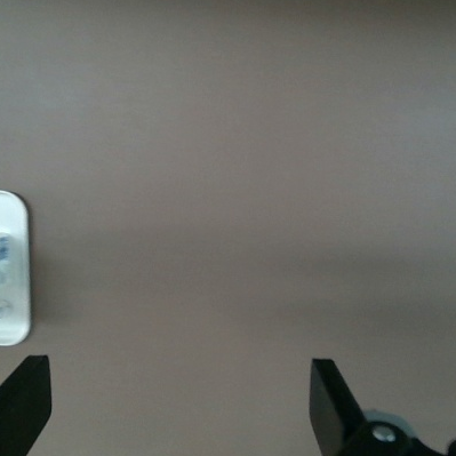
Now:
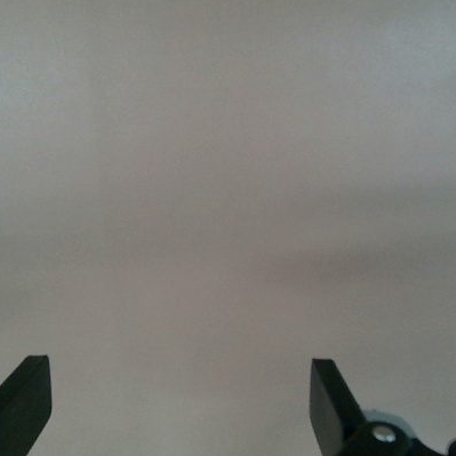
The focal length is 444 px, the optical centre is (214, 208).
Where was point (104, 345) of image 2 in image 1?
[230, 368]
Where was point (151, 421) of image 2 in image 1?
[261, 446]
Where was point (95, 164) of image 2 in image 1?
[250, 201]
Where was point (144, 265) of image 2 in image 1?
[279, 298]
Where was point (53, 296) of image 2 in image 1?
[192, 316]
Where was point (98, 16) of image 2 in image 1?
[274, 76]
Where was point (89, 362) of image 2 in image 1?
[214, 382]
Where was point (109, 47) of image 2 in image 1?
[278, 103]
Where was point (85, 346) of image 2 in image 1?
[212, 367]
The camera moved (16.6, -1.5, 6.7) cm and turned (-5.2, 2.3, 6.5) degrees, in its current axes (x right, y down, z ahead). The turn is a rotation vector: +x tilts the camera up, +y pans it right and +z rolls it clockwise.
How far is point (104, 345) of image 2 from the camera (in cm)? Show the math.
In image 1: (230, 368)
Lens distortion: small
With the camera's turn undone = (230, 368) rotated by (5.2, -2.3, -6.5) degrees = (227, 322)
Shift in x = 227 - 104 = 123 px
Pixels from centre = 227 - 214 = 13 px
Depth = (focal length × move right - pixels from centre × move ahead) / shift = (444 × 16.6 - 13 × 6.7) / 123 = (7370.4 - 87.1) / 123 = 7283.3 / 123 = 59.2 cm
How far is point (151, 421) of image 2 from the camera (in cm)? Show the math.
In image 1: (261, 446)
Lens distortion: small
With the camera's turn undone = (261, 446) rotated by (5.2, -2.3, -6.5) degrees = (265, 390)
Shift in x = 265 - 151 = 114 px
Pixels from centre = 265 - 214 = 51 px
Depth = (focal length × move right - pixels from centre × move ahead) / shift = (444 × 16.6 - 51 × 6.7) / 114 = (7370.4 - 341.7) / 114 = 7028.7 / 114 = 61.7 cm
